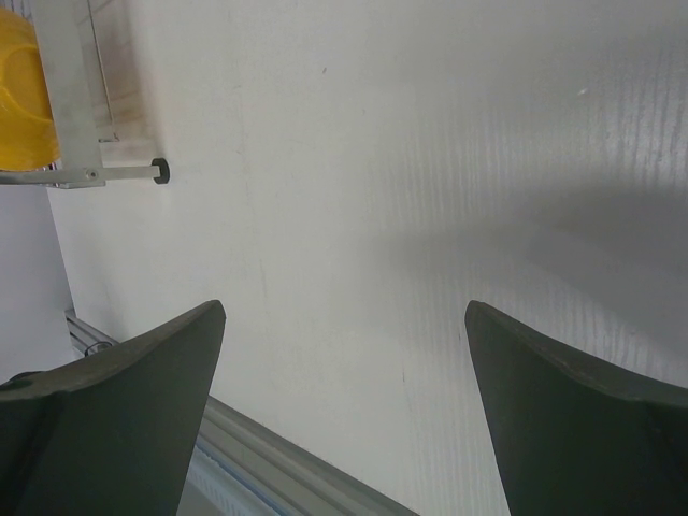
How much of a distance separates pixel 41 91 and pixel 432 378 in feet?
1.160

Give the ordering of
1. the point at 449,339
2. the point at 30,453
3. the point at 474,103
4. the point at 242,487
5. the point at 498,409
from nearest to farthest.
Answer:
the point at 30,453 → the point at 498,409 → the point at 474,103 → the point at 449,339 → the point at 242,487

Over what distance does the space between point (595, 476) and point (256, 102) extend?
26.5 centimetres

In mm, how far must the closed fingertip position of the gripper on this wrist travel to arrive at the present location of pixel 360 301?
95

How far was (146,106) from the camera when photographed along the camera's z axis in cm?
38.1

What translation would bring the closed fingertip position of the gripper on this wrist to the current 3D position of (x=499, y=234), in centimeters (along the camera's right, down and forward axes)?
(6.7, -3.0, 2.8)

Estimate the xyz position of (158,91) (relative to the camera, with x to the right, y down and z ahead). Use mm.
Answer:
(-162, -149, 360)

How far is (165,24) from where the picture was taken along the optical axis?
0.330 meters

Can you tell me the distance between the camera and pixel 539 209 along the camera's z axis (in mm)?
164

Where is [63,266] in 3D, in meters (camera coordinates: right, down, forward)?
(-0.519, 0.004, 0.766)

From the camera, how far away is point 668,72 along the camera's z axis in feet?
0.425

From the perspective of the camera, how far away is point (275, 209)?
0.281 metres

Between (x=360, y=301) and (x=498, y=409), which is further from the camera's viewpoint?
(x=360, y=301)

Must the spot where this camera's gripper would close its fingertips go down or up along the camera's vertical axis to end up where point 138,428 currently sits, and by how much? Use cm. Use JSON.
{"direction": "down", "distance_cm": 1.8}

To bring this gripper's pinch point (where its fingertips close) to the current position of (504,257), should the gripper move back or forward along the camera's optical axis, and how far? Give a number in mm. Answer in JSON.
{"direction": "forward", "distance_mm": 29}

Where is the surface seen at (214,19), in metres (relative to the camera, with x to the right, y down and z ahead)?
(-0.090, -0.167, 0.285)

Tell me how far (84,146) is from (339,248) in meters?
0.246

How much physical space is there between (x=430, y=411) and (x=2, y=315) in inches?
31.36

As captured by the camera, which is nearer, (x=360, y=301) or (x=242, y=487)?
(x=360, y=301)

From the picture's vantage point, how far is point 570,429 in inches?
3.17

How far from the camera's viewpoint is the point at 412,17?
0.605ft

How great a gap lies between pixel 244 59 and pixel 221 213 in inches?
4.52

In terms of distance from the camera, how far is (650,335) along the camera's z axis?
147 mm

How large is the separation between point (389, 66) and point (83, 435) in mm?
188

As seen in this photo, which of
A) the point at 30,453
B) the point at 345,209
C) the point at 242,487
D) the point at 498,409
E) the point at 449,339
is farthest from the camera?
the point at 242,487

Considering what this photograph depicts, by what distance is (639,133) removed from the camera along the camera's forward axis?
138mm

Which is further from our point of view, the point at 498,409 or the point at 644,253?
the point at 644,253
